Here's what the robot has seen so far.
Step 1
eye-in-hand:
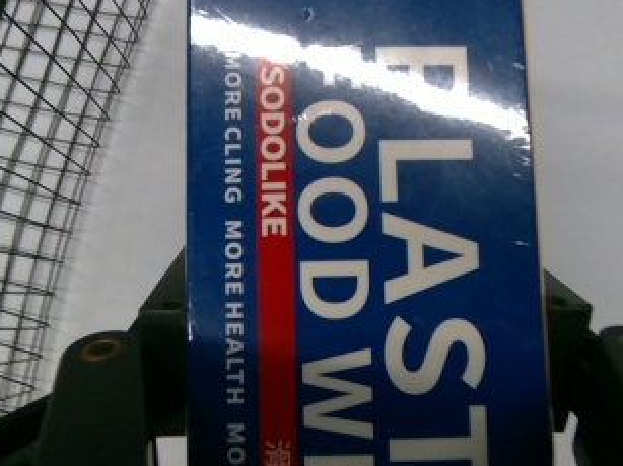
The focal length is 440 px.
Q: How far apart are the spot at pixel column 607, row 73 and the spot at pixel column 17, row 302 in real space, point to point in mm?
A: Roughly 282 millimeters in a straight line.
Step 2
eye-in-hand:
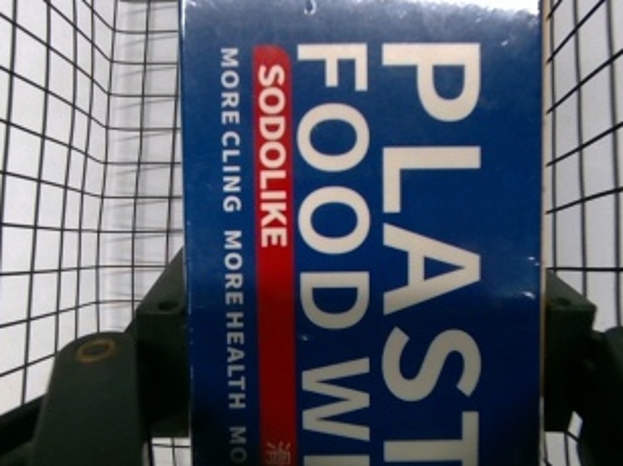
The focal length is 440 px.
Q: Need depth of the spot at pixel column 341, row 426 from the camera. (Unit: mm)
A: The spot at pixel column 341, row 426 sits about 57 millimeters away.
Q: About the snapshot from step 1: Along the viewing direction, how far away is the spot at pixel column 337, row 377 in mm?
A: The depth is 59 millimeters.
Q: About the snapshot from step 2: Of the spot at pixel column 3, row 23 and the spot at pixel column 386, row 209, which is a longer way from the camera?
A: My answer is the spot at pixel column 3, row 23.
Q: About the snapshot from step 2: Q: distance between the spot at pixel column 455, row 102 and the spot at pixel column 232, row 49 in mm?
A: 28 millimeters or so.
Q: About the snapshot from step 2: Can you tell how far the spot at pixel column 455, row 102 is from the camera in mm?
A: Approximately 54 millimeters.
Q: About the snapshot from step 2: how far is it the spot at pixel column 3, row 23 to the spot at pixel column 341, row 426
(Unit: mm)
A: Close to 220 millimeters.
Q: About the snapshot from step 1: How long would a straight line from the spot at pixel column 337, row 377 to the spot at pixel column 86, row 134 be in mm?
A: Roughly 190 millimeters.
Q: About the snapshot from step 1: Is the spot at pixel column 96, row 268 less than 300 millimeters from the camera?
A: Yes
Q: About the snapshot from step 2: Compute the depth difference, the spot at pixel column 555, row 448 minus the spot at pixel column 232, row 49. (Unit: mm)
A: Estimated 91 millimeters.
